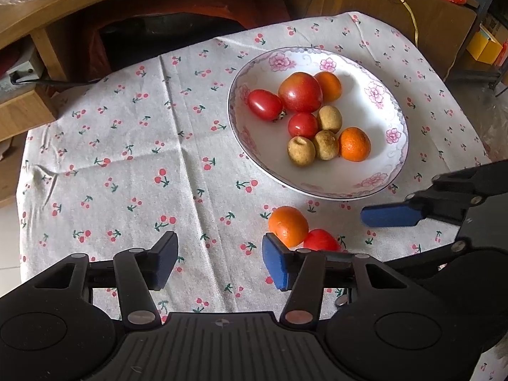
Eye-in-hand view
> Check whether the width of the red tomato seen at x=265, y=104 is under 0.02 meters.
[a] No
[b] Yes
a
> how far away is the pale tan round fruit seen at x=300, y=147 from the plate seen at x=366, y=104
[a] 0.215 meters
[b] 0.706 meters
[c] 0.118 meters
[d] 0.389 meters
c
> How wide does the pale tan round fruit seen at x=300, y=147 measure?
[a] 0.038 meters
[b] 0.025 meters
b
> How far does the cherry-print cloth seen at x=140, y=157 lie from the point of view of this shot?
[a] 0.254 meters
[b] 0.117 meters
a
